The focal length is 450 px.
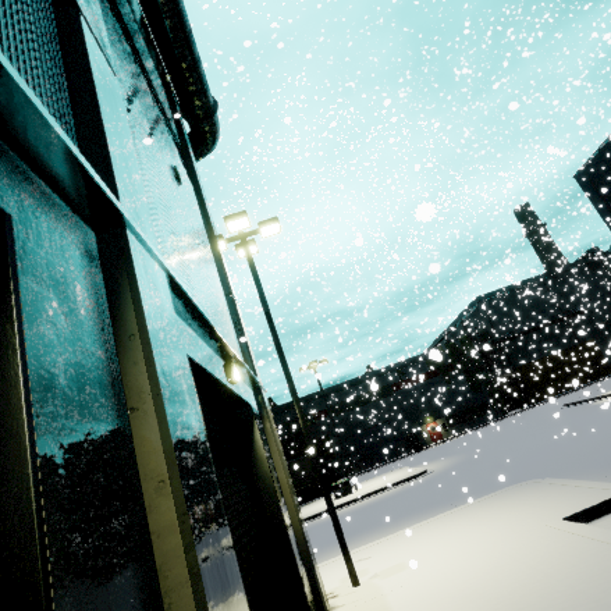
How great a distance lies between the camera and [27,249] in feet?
7.29

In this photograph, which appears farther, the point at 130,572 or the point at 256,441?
the point at 256,441

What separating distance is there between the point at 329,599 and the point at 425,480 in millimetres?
17937

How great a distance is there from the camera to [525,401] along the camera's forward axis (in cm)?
6115

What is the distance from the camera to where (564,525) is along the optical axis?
9.27m

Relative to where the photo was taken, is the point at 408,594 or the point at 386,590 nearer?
the point at 408,594

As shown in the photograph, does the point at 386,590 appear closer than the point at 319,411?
Yes

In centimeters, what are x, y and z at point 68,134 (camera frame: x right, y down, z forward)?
(-181, -132, 338)

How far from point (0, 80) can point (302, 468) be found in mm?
43222

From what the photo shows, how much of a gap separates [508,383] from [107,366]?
69304 millimetres

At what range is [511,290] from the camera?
62818 mm

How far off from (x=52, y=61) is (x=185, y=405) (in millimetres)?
2950

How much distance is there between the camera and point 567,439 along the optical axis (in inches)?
869

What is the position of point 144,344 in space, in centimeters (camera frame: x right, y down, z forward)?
(-107, 25, 300)

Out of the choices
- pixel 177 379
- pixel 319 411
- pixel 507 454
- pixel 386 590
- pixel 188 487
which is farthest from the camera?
pixel 319 411

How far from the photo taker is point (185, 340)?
5.21m

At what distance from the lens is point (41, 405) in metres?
1.94

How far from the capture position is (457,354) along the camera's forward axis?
6043 centimetres

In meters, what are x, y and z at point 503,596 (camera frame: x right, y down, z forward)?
(3.14, 4.58, 7.29)

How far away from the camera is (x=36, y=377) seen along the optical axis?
1975mm

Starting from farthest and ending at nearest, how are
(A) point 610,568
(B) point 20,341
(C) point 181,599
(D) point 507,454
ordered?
(D) point 507,454 → (A) point 610,568 → (C) point 181,599 → (B) point 20,341

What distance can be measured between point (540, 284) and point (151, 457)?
70.3 m

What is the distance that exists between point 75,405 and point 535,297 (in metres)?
69.6
